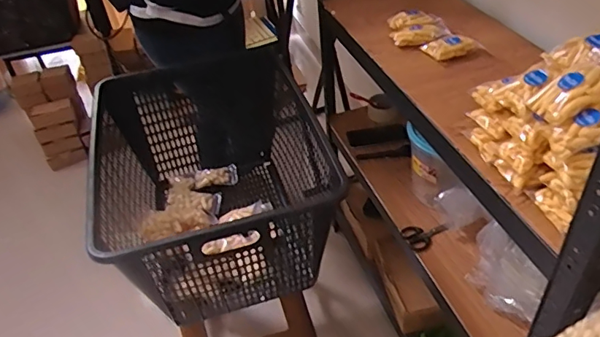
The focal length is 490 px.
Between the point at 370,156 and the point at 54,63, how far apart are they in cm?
181.0

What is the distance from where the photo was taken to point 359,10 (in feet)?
4.067

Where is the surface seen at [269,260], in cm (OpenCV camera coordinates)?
(-5.5, 16.5, 89.1)

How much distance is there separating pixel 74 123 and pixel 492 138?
1.994 meters

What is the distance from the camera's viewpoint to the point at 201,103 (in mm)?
1274

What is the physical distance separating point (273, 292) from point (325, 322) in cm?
73.8

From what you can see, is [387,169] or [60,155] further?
[60,155]

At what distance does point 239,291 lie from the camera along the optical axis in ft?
3.136

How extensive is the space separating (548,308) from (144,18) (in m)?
1.129

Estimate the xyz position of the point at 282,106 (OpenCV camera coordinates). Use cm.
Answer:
(-4.9, -17.1, 136.1)

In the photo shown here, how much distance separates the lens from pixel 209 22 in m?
1.248

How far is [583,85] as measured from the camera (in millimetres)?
591

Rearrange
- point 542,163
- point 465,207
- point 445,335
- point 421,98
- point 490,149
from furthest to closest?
point 445,335 → point 465,207 → point 421,98 → point 490,149 → point 542,163

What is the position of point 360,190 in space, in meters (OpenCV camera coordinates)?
(0.200, 0.072, 1.638)

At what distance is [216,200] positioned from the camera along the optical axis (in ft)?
4.054

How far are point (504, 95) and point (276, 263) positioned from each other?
19.11 inches

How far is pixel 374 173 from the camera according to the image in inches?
53.35

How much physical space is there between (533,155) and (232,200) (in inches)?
30.53

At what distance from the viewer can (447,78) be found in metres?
0.904

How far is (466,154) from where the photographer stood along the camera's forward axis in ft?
2.453

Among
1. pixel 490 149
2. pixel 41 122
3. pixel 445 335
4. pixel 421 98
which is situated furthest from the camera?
pixel 41 122

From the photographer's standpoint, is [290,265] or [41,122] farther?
[41,122]

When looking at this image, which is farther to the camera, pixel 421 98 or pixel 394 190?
pixel 394 190
